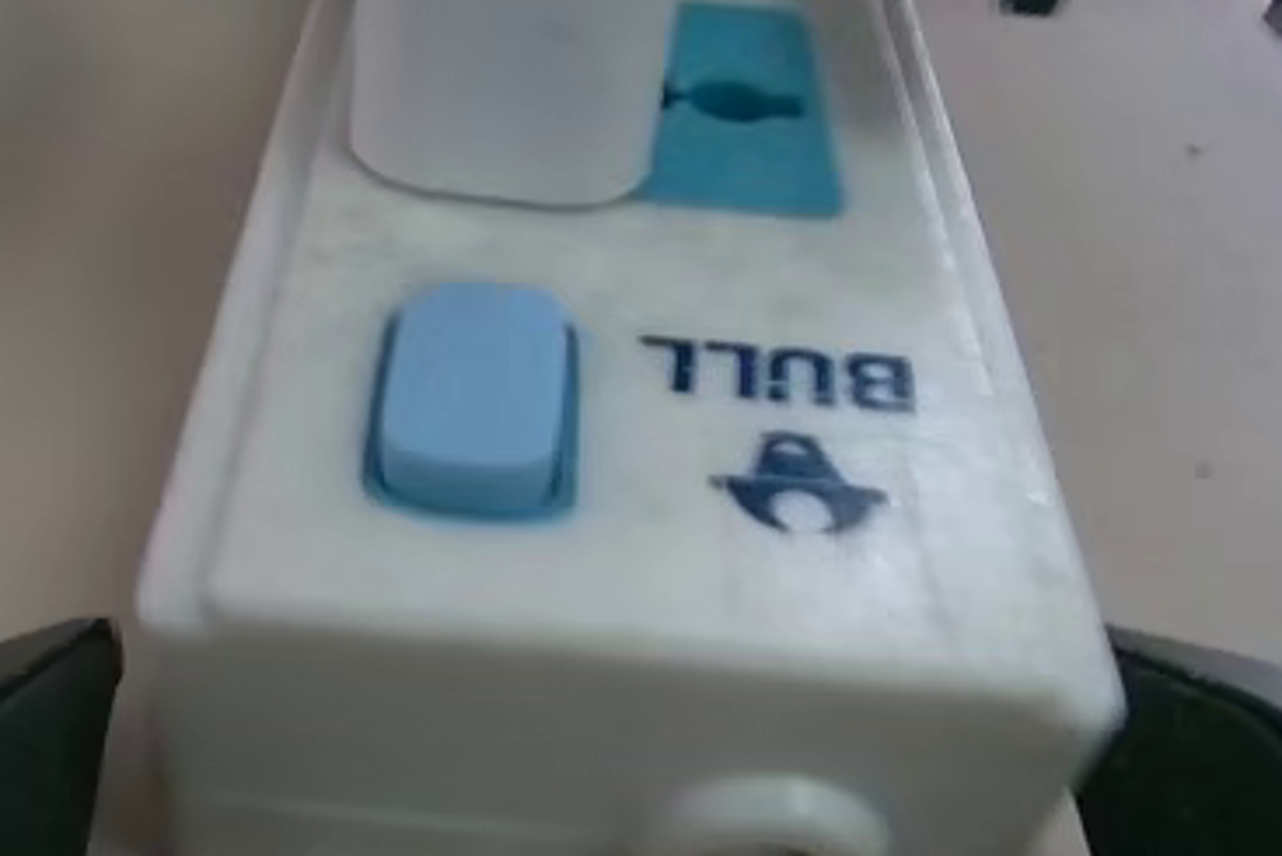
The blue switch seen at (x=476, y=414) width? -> 12 mm
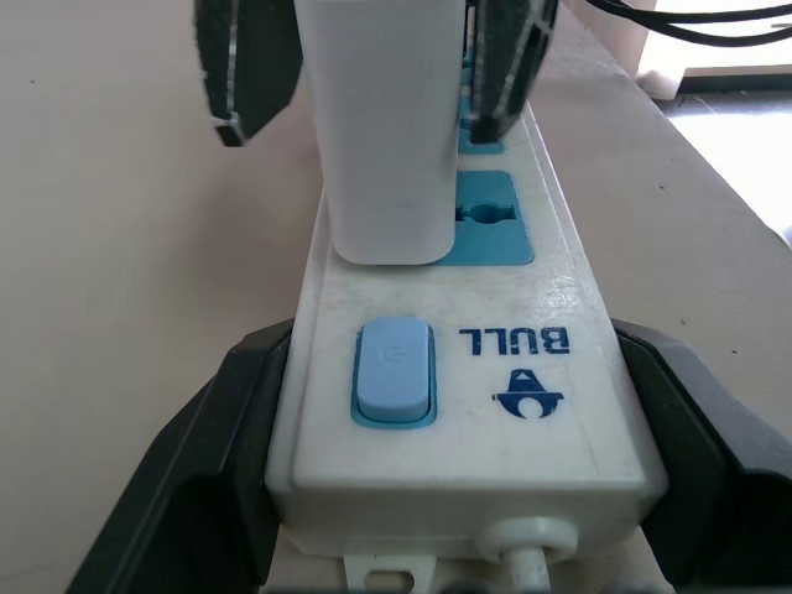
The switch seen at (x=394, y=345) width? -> 11 mm
